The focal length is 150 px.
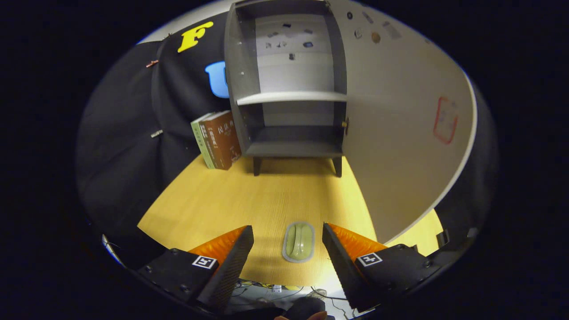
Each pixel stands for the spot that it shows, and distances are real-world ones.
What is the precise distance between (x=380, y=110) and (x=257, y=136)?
468 millimetres

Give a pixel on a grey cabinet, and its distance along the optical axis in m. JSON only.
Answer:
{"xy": [289, 89], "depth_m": 0.590}

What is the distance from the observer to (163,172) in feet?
2.282

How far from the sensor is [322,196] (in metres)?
0.410

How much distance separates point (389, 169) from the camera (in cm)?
17.9

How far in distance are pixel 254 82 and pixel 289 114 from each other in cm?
23.9

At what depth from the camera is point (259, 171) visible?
20.57 inches

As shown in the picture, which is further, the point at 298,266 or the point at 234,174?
the point at 234,174

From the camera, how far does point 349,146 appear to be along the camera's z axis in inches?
14.31

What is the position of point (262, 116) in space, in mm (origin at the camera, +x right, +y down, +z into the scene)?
(-119, -262, 636)

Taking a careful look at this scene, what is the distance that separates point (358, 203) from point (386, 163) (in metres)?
0.228

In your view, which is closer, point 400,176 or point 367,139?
point 400,176

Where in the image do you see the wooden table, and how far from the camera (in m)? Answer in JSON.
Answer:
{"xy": [266, 195], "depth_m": 0.431}

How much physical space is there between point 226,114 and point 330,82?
481 mm

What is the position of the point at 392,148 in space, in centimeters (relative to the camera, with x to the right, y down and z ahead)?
(15.0, -2.9, 17.0)

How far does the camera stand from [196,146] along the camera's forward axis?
2.589ft

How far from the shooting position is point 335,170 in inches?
19.05

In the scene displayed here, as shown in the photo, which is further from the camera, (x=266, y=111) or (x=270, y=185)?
(x=266, y=111)

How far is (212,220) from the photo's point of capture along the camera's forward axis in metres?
0.358
